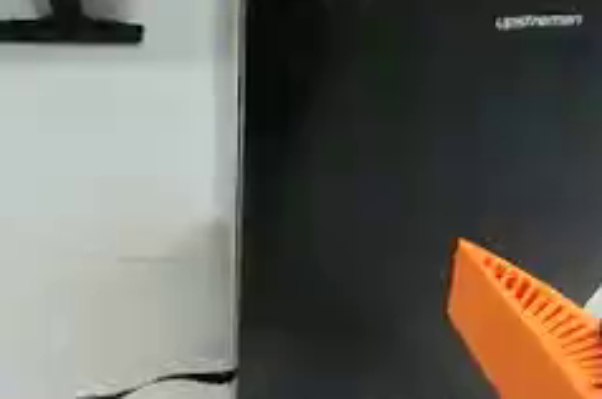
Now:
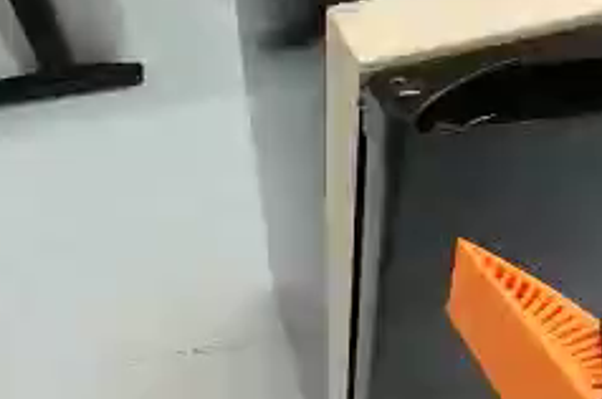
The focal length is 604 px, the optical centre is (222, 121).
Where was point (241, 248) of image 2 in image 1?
[197, 186]
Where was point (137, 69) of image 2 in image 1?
[139, 30]
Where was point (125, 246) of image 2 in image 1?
[98, 169]
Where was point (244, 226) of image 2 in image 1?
[203, 169]
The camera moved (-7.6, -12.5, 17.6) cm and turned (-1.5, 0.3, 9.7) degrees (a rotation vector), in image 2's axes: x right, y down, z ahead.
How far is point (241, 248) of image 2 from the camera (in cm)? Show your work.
Same point in image 1: (197, 186)
Lens distortion: small
Without the rotation = (197, 186) rotated by (1.5, -0.3, -9.7) degrees = (204, 174)
Shift in y = 174 - 248 = -74 px
Pixels from centre = 174 - 121 = 53 px
Depth = (focal length * move down - pixels from centre * move ahead) / shift = (604 * (-12.5) - 53 * 17.6) / (-74) = (-7550 - 932.8) / (-74) = -8482.8 / (-74) = 114.6 cm
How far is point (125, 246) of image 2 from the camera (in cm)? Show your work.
Same point in image 1: (98, 169)
Lens distortion: small
Without the rotation = (98, 169) rotated by (1.5, -0.3, -9.7) degrees = (104, 174)
Shift in y = 174 - 246 = -72 px
Pixels from centre = 174 - 121 = 53 px
Depth = (focal length * move down - pixels from centre * move ahead) / shift = (604 * (-12.5) - 53 * 17.6) / (-72) = (-7550 - 932.8) / (-72) = -8482.8 / (-72) = 117.8 cm
